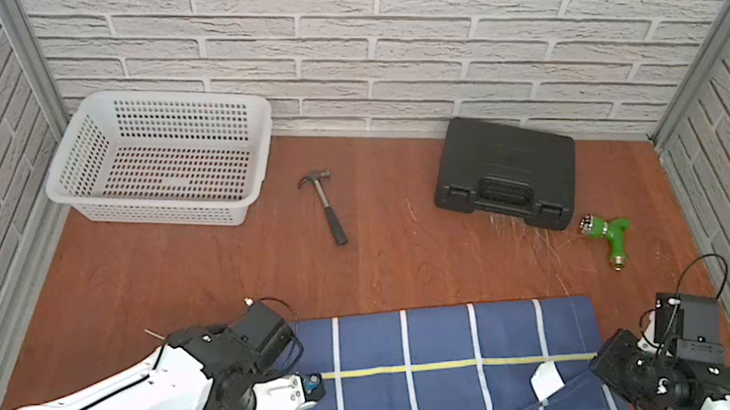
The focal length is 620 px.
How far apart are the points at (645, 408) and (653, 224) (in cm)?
43.8
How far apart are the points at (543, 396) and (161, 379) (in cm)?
53.6
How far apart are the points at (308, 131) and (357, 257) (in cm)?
32.8
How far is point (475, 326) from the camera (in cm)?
95.1
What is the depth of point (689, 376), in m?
0.611
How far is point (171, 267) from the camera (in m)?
1.042
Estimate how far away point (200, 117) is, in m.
1.171
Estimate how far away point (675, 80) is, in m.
1.165
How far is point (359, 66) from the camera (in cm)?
115.0
